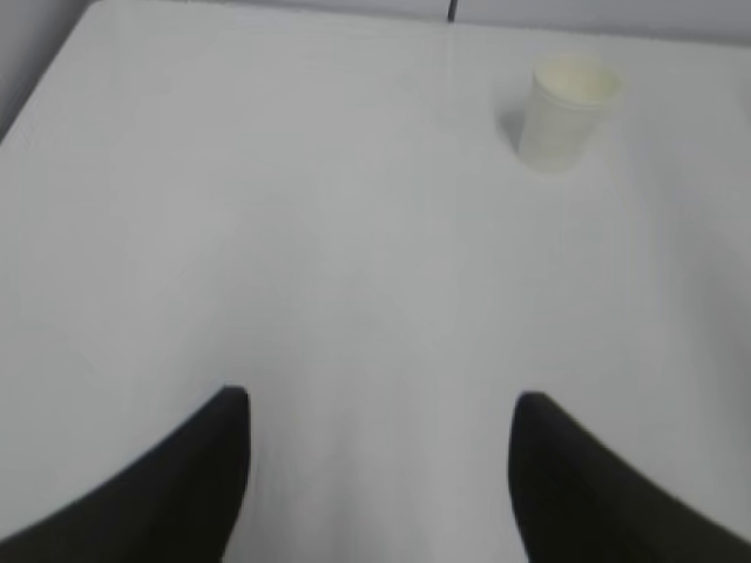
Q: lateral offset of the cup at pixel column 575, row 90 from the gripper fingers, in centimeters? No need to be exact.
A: Just about 16 centimeters right.
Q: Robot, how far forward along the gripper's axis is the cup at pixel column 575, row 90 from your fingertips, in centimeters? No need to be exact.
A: 41 centimeters from the fingertips.
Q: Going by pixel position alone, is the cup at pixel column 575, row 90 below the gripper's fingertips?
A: No.
